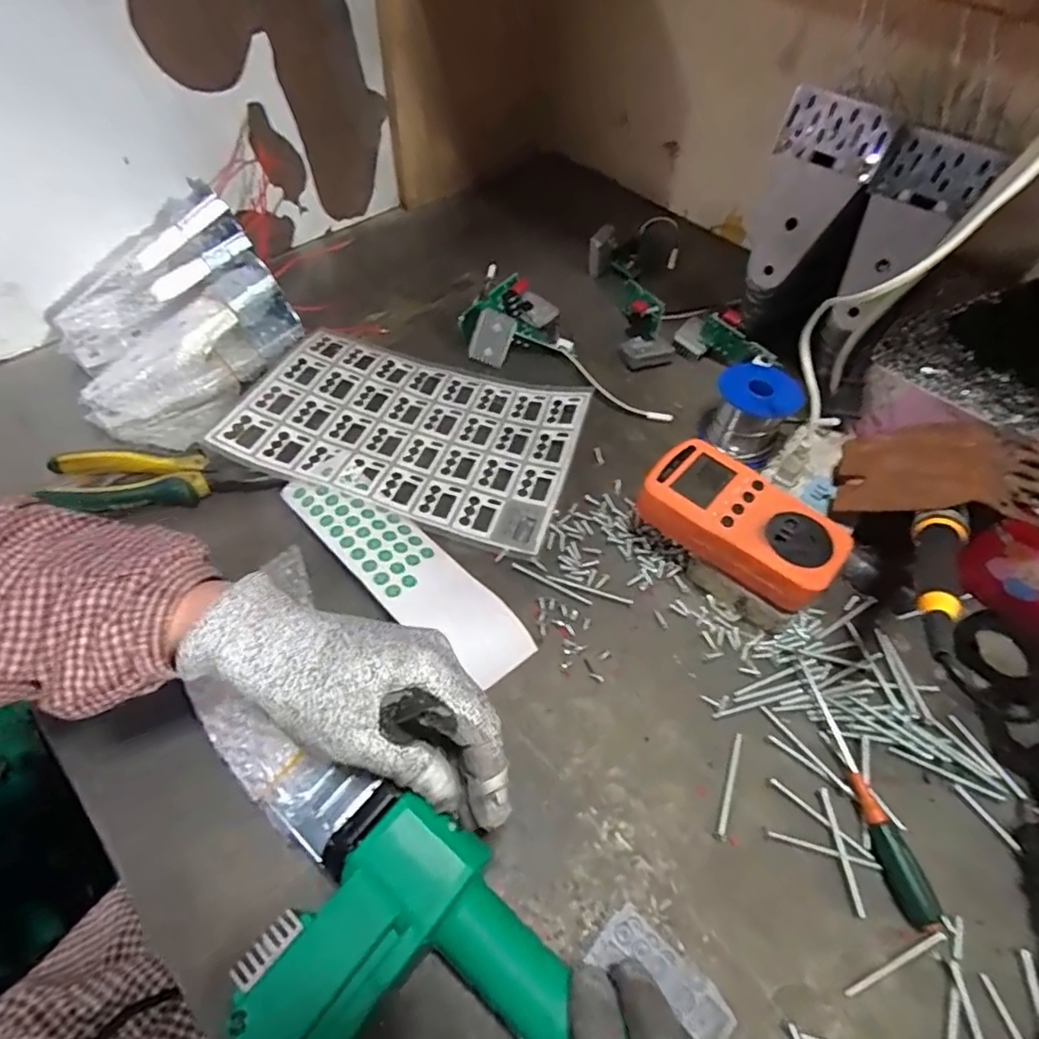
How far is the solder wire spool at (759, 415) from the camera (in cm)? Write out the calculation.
Opposite edges: (781, 366), (729, 455)
Actual size parallel to the image plane ≈ 8.5 cm
Apparent size = √((781 − 729)² + (455 − 366)²) = 103 px
Focal length ≈ 580 px
Distance from the camera = focal length × actual size / apparent size = 580 × 8.5 / 103 = 47.9 cm
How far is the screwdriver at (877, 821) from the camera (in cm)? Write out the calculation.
Opposite edges: (798, 662), (939, 926)
Actual size parallel to the image plane ≈ 17.3 cm
Apparent size = √((939 − 798)² + (926 − 662)²) = 299 px
Distance from the camera = focal length × actual size / apparent size = 580 × 17.3 / 299 = 33.6 cm
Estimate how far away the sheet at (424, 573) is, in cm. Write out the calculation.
Opposite edges: (292, 481), (511, 671)
Actual size parallel to the image plane ≈ 20.2 cm
Apparent size = √((511 − 292)² + (671 − 481)²) = 290 px
Distance from the camera = focal length × actual size / apparent size = 580 × 20.2 / 290 = 40.4 cm
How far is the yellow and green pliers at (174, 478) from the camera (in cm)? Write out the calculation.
Opposite edges: (45, 488), (274, 488)
Actual size parallel to the image plane ≈ 16.9 cm
Apparent size = 274 − 45 = 229 px
Distance from the camera = focal length × actual size / apparent size = 580 × 16.9 / 229 = 42.8 cm
